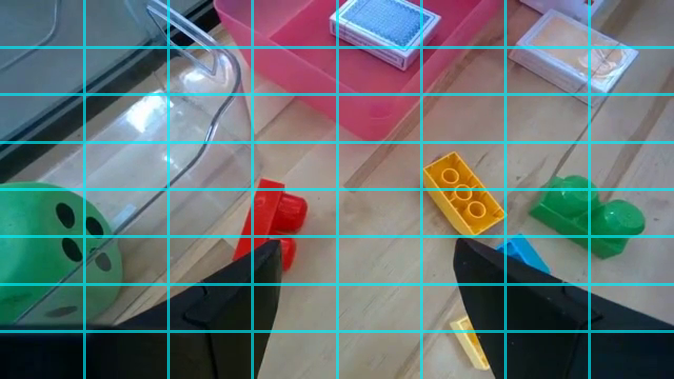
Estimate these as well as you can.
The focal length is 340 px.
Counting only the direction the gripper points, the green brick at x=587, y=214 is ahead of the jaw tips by 13.0 cm.
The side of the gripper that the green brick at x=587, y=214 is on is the right.
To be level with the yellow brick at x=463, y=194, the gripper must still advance 15.0 cm.
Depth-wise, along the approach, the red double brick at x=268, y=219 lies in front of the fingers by 12.5 cm.
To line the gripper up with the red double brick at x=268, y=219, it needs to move 6.2 cm left.
